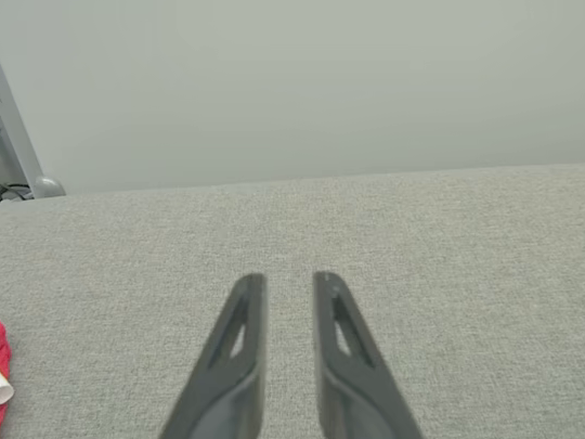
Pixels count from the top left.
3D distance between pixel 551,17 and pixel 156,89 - 451 mm
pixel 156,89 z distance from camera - 656 mm
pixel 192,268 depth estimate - 355 mm
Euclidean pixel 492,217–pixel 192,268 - 217 mm
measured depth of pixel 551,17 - 582 mm
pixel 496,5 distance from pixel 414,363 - 452 mm
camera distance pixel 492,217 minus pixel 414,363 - 113 mm
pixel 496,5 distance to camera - 578 mm
